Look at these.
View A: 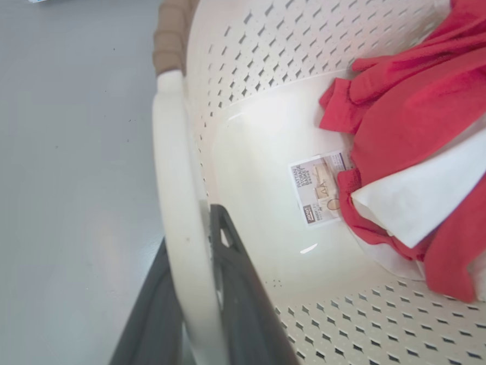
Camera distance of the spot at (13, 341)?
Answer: I'd say 338 mm.
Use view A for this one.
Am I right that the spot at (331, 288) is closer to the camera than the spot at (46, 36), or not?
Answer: Yes.
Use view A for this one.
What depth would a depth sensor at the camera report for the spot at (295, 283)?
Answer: 212 mm from the camera.
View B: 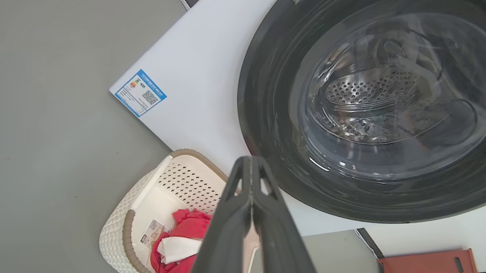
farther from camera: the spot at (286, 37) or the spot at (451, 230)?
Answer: My answer is the spot at (451, 230).
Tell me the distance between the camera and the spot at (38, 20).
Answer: The spot at (38, 20) sits about 482 mm away.
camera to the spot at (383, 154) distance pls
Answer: Its depth is about 460 mm.
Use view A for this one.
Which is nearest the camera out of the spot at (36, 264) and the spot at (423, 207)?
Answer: The spot at (423, 207).
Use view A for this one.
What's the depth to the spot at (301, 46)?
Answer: Somewhere near 179 mm.
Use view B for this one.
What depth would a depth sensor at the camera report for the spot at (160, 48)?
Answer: Approximately 417 mm.
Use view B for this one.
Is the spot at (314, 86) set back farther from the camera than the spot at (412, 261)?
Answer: No.
